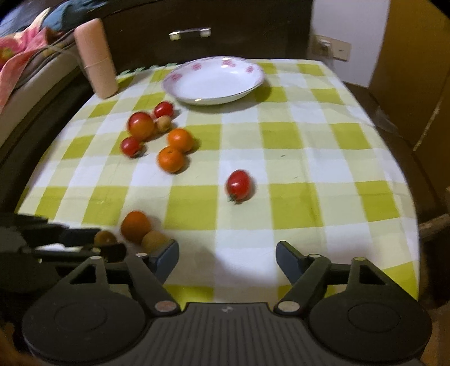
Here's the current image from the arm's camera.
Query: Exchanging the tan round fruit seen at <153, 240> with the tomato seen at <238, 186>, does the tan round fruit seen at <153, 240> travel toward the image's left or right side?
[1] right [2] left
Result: 1
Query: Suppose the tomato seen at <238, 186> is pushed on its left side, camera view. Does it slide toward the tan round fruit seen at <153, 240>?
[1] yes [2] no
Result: 2
